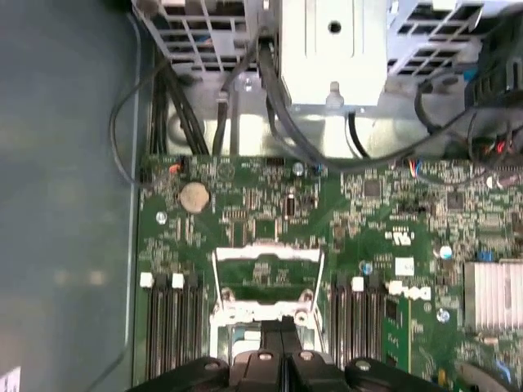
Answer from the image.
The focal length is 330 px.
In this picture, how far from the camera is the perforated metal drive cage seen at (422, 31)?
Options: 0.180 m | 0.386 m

0.180 m

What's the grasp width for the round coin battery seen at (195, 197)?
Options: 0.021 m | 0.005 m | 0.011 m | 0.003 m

0.021 m

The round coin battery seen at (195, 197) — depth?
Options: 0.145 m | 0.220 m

0.220 m

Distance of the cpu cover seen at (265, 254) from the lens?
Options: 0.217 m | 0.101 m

0.217 m

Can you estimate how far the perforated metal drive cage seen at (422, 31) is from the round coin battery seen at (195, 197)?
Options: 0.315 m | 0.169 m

0.169 m

